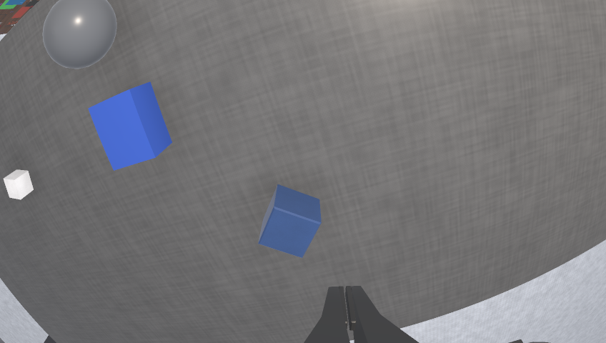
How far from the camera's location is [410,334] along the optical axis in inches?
60.68

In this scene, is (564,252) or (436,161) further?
(564,252)

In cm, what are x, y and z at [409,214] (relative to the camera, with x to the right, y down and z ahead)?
(10.8, 4.3, 29.7)

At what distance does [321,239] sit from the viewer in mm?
309

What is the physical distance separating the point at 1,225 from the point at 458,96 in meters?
0.651

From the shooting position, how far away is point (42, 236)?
32.3 cm

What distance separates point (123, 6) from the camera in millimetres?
212

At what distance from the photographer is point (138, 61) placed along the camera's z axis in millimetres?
234

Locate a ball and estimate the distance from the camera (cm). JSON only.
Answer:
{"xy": [79, 32], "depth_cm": 16.7}

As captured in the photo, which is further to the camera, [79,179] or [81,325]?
[81,325]

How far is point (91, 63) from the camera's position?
198 mm

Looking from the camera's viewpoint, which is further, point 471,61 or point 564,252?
point 564,252

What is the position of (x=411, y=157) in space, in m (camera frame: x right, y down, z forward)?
(0.100, -0.013, 0.271)

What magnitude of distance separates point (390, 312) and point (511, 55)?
1.090 feet

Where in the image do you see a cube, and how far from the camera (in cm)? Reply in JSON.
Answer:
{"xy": [290, 221], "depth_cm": 25.1}

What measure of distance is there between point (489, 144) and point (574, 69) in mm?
141

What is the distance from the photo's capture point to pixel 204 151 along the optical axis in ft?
0.886

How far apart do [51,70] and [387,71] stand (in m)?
0.331

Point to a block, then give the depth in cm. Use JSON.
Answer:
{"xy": [131, 126], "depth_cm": 22.1}

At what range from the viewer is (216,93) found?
24.8 cm
